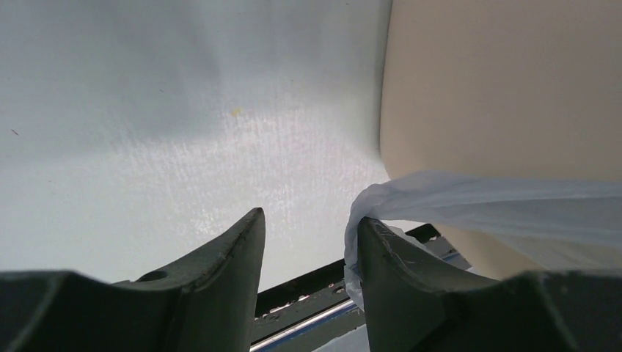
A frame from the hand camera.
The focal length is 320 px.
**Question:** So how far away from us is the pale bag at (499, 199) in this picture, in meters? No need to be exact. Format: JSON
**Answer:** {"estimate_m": 0.11}

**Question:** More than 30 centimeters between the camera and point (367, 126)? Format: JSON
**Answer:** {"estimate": false}

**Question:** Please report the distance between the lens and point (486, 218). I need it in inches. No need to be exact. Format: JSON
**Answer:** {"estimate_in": 5}

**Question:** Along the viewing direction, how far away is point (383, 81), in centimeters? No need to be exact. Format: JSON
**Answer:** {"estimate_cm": 19}

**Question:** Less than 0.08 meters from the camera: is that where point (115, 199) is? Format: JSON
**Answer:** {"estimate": false}

